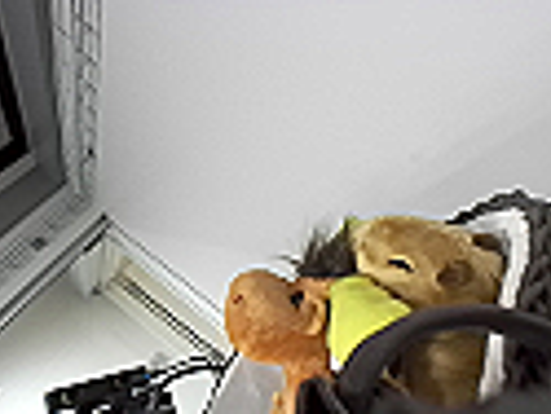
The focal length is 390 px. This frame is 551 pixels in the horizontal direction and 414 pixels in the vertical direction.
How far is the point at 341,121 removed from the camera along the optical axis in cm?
57.2

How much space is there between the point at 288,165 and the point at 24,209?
960mm

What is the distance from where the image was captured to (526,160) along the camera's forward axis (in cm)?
46.1

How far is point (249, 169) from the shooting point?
0.75 m

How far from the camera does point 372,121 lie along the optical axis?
0.54 m

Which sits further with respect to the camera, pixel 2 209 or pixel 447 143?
pixel 2 209

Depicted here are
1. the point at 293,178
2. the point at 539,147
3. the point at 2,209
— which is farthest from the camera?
the point at 2,209

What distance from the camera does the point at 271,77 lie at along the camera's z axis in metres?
0.60

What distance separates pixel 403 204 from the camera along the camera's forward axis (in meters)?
0.62

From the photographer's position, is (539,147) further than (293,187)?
No

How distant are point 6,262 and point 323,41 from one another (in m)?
1.12

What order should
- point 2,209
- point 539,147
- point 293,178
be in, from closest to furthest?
1. point 539,147
2. point 293,178
3. point 2,209

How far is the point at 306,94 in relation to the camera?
0.58 meters

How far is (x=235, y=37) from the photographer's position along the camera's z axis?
590 mm

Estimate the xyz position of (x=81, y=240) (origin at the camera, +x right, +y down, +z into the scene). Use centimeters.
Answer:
(-62.4, 10.7, 123.5)

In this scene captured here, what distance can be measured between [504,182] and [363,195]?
0.21 metres

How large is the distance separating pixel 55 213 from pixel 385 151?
109.1 cm

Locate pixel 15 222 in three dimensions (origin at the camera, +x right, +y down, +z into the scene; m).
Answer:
(-0.799, 0.047, 1.177)

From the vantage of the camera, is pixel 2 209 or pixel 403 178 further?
pixel 2 209

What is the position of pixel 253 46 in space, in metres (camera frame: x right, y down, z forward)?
(-0.033, -0.243, 0.582)

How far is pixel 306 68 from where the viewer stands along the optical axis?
553mm

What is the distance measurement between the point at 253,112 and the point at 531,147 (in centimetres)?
40.7

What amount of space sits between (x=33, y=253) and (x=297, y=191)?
2.998 feet
